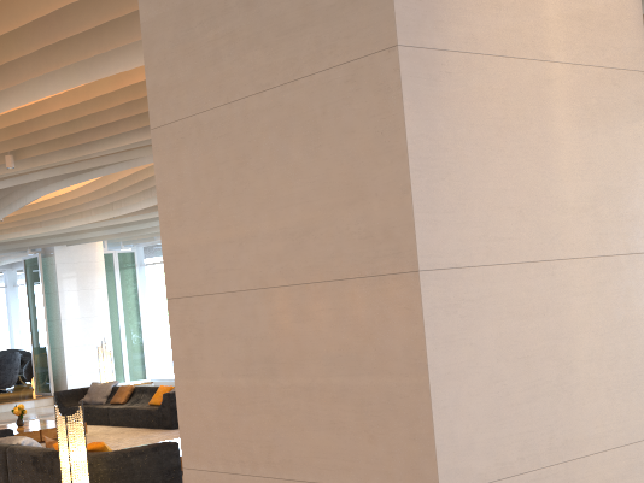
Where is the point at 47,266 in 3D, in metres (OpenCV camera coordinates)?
(-6.15, 0.56, 23.64)

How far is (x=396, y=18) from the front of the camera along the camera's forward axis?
9.88 ft

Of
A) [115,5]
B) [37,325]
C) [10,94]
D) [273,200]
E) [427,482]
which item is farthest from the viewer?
[37,325]

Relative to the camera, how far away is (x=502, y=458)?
10.3 ft

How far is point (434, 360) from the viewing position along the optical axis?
2.98 metres

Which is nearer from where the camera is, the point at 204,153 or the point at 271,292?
the point at 271,292

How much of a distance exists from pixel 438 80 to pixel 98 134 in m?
7.80

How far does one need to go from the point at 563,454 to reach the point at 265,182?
1.26 m

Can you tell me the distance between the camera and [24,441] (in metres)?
11.1

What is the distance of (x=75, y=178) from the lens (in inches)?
514

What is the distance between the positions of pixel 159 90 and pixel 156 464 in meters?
6.59

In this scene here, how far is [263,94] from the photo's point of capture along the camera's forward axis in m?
3.44

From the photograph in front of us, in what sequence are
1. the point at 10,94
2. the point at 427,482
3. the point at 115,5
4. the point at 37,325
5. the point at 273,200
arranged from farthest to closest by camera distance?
1. the point at 37,325
2. the point at 10,94
3. the point at 115,5
4. the point at 273,200
5. the point at 427,482

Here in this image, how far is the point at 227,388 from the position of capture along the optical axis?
143 inches

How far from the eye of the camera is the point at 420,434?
2.99 meters

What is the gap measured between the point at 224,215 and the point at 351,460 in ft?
3.13

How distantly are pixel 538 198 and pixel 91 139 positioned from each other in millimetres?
7803

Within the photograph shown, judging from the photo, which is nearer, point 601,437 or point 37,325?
point 601,437

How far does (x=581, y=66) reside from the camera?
359 cm

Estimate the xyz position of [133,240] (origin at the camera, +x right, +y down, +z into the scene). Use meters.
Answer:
(-4.45, -0.03, 25.00)

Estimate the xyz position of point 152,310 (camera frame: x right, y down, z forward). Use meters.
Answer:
(-4.06, 1.64, 25.37)

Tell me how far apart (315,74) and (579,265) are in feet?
3.42
